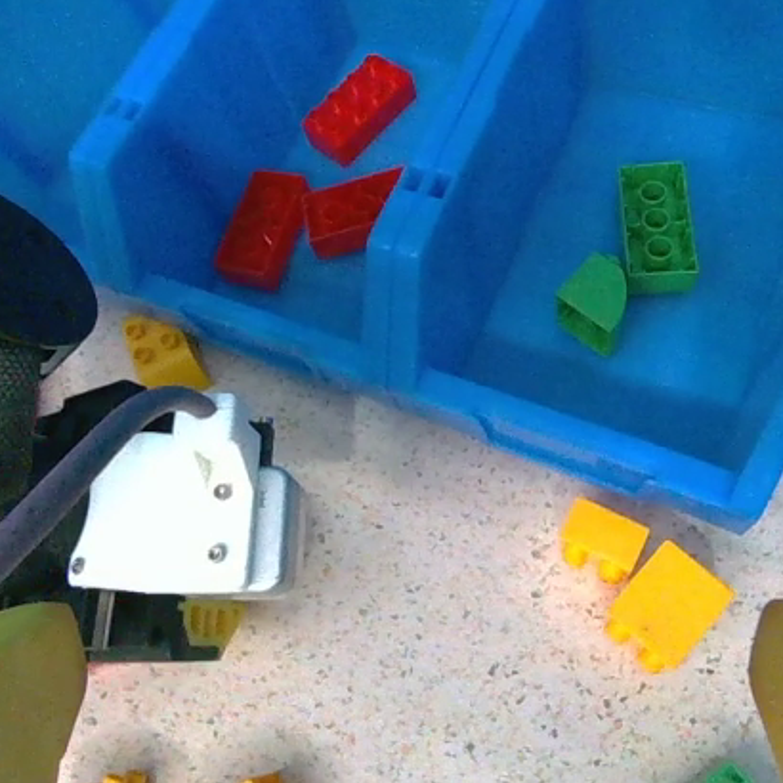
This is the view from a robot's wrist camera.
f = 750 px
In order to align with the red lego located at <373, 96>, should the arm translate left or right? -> left
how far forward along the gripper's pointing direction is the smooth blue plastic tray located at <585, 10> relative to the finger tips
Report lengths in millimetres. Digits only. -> 345
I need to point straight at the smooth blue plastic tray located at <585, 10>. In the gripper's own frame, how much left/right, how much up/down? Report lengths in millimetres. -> right 88, up 66
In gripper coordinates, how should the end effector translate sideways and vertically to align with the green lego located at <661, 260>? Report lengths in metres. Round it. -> right 0.12, down 0.04
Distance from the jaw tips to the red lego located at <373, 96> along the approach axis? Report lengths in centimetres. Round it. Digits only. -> 38
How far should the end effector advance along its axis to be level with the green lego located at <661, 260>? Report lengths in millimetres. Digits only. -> 267
